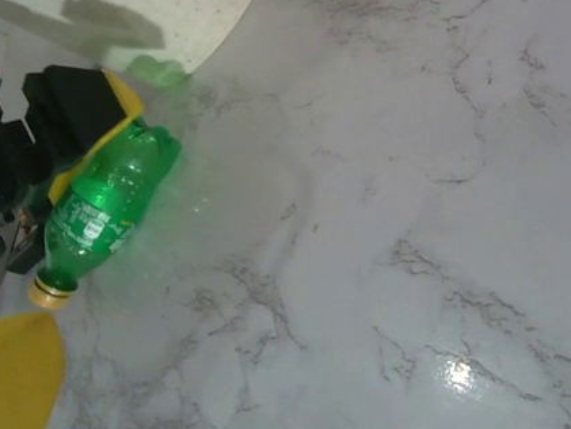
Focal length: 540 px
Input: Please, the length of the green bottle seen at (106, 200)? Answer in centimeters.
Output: 16.3 cm end to end.
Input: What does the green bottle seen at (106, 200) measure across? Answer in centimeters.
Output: roughly 5.9 cm
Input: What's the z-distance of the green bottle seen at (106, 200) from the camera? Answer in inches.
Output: It's 16.0 in away.
